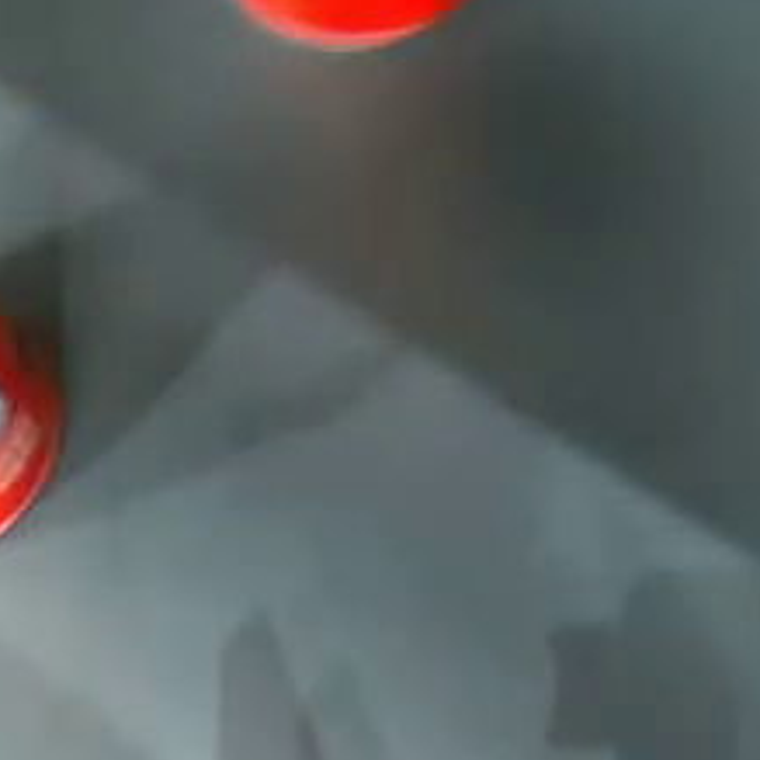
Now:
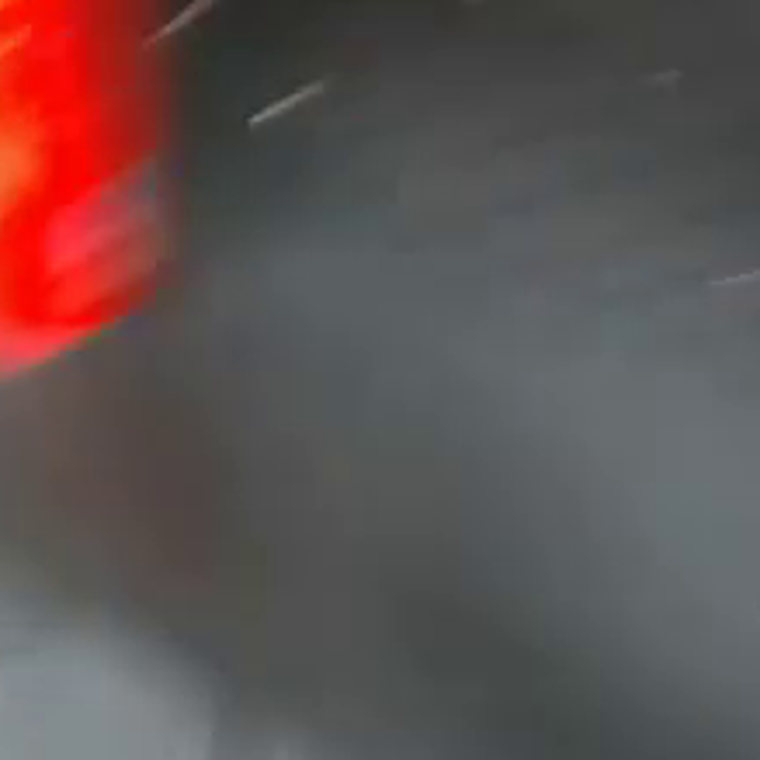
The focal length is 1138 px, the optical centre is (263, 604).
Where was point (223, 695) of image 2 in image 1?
[591, 419]
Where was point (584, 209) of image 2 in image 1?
out of view
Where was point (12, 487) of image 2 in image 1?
[349, 168]
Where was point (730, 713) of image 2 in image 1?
out of view
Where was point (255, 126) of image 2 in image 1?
out of view
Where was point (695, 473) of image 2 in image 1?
out of view
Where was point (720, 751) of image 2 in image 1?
out of view
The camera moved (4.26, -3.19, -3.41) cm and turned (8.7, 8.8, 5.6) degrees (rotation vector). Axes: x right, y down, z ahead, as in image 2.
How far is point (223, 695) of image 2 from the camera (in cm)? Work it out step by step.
Match in image 1: (591, 419)
Lens distortion: small
With the camera's turn undone = (591, 419) rotated by (-8.7, -8.8, -5.6) degrees = (395, 575)
Parallax in x = 395 - 223 = 172 px
Pixels from centre = 395 - 263 = 132 px
Depth = (focal length × move right - pixels from centre × move ahead) / parallax = (1138 × 4.26 - 132 × (-3.41)) / 172 = (4847.88 - (-450.12)) / 172 = 5298 / 172 = 30.8 cm
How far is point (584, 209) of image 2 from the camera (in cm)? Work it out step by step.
Match in image 1: out of view, so can't triangulate
Depth by eye ≈ 33.3 cm
